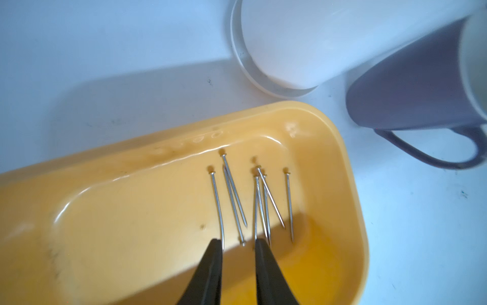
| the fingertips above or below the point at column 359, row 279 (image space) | above |
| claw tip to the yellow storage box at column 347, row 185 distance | 9 cm |
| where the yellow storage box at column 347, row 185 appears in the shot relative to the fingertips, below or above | above |
